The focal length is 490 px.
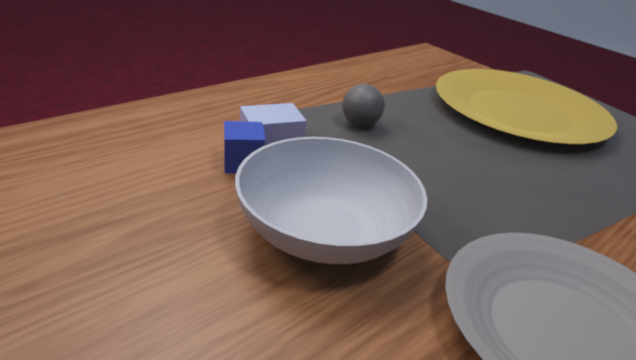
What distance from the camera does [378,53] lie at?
88.2cm

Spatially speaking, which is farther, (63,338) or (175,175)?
(175,175)

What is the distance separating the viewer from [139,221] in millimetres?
425

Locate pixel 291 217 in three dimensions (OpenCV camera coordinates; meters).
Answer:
(-0.024, 0.034, 0.447)

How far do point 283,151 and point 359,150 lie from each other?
0.07 m

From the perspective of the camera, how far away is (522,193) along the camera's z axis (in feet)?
1.74

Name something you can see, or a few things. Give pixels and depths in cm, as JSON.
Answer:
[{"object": "ball", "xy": [363, 105], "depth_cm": 59.1}, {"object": "plate", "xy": [526, 106], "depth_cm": 73.5}, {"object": "cube", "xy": [241, 142], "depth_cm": 48.6}, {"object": "bowl", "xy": [330, 199], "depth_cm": 47.6}]

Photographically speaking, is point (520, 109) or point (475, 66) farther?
point (475, 66)

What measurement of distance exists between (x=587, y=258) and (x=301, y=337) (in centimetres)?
25.6

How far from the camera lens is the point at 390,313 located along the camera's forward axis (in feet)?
1.21

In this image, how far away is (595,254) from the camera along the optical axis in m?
0.42

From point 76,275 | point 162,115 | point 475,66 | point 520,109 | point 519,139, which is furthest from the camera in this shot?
point 475,66

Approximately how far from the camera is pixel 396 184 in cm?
46.0

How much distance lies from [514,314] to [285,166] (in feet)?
0.78

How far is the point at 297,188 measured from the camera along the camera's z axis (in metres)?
0.47

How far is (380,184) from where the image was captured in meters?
0.47

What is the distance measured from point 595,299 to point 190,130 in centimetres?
43.7

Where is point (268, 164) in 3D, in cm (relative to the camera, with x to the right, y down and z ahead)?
(-4.6, -1.4, 46.2)
